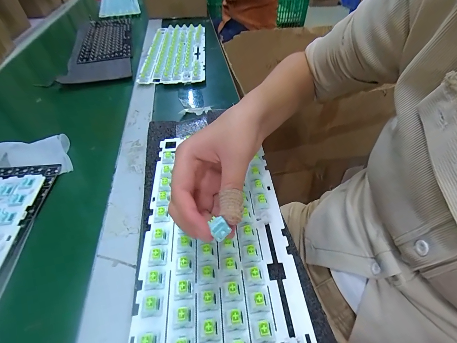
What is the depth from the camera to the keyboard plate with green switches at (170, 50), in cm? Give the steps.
Edges: (136, 78), (205, 78)
Actual size parallel to the image plane ≈ 15.8 cm
Apparent size = 205 - 136 = 69 px
Focal length ≈ 240 px
Distance = focal length · actual size / apparent size = 240 · 15.8 / 69 = 55.0 cm
